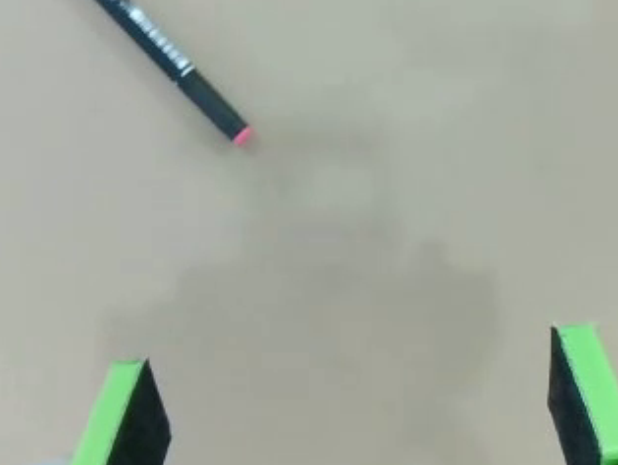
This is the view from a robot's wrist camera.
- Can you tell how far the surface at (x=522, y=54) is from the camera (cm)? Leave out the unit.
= 28.7
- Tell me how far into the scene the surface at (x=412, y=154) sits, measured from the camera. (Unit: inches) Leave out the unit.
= 11.4
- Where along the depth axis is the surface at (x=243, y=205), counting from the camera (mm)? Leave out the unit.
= 288
